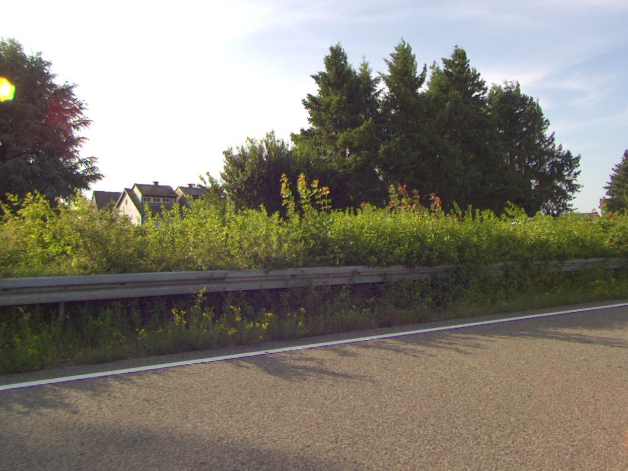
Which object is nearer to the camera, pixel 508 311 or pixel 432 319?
pixel 432 319

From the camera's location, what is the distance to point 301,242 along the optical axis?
822 centimetres

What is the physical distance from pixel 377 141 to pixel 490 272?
72.1ft

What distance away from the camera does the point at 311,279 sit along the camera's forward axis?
25.1ft

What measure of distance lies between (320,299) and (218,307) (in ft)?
5.60

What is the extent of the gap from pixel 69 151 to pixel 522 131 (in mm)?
38632

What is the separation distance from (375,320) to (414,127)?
34719 millimetres

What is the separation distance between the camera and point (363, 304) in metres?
8.49

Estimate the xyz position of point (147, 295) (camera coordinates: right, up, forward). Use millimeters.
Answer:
(-2269, -791, 6563)

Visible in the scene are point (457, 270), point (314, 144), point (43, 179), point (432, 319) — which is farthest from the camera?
point (314, 144)

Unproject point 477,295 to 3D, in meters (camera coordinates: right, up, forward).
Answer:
(2.97, -1.06, 9.67)

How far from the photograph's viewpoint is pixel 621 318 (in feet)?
29.2

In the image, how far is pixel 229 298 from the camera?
281 inches

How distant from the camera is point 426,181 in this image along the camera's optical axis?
119 ft

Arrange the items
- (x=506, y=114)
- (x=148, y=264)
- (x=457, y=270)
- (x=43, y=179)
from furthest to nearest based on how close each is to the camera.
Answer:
(x=506, y=114) > (x=43, y=179) > (x=457, y=270) > (x=148, y=264)

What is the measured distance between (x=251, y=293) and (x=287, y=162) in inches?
892

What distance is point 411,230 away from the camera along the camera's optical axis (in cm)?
916

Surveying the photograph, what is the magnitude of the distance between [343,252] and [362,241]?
1.41ft

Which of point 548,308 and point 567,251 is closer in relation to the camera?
point 548,308

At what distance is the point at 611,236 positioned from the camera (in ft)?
43.6

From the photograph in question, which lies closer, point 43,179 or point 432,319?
point 432,319

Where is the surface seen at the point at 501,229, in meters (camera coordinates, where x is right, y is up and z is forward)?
(3.86, 0.13, 10.97)

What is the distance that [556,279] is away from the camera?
1191cm
